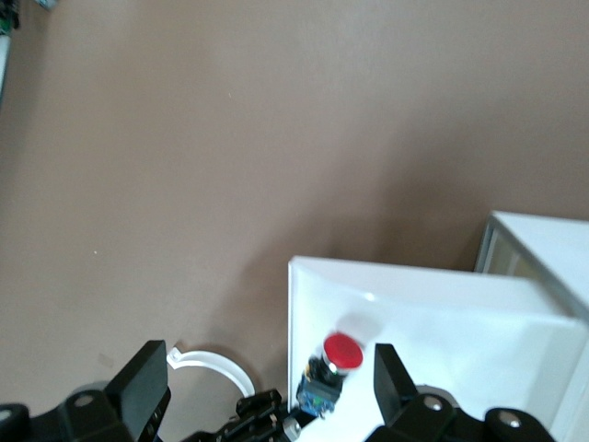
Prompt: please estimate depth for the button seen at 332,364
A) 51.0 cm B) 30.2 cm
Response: B

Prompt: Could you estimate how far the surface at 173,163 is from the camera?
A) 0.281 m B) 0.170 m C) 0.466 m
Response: C

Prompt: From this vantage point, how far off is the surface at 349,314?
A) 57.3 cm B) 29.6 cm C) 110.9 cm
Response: B

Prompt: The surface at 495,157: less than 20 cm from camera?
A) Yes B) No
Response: B

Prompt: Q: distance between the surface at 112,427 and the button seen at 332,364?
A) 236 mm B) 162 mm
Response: A

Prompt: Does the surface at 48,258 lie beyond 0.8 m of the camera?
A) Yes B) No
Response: B

